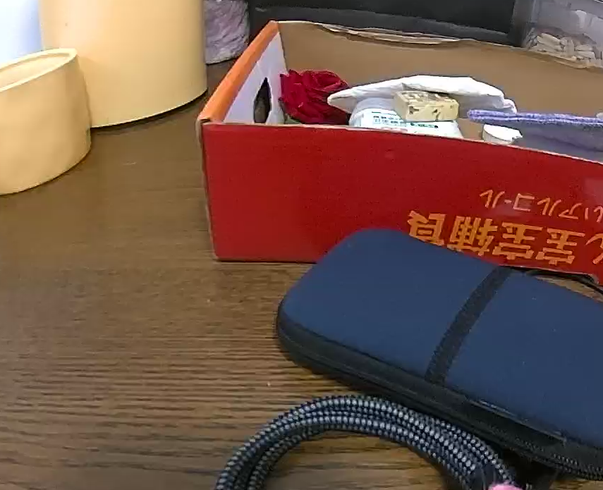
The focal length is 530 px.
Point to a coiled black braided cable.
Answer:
[352,436]

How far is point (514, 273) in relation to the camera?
18.9cm

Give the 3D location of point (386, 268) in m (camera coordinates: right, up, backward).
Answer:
(0.032, -0.009, -0.200)

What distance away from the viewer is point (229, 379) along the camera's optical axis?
0.641 ft

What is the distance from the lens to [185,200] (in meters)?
0.308

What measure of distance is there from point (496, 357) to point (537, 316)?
1.00 inches

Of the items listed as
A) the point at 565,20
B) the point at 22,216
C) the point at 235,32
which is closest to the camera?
the point at 22,216

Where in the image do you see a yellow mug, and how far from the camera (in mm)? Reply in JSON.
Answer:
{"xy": [20, 118], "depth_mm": 308}

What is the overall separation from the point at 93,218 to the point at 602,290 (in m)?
0.286

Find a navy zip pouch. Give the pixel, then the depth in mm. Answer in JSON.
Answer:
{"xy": [472, 344], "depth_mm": 161}

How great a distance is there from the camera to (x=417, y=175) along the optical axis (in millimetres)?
217

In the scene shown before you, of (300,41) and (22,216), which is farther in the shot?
(300,41)

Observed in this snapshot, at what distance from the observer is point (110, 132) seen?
0.405 meters

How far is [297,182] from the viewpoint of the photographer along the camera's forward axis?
22.4 centimetres

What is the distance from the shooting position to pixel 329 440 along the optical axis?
0.171 meters

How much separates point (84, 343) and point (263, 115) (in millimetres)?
180

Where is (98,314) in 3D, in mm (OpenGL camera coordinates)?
(-94, -28, -228)

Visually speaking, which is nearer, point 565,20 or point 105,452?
point 105,452

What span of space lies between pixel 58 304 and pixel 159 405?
89mm

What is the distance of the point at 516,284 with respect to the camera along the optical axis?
0.598 feet
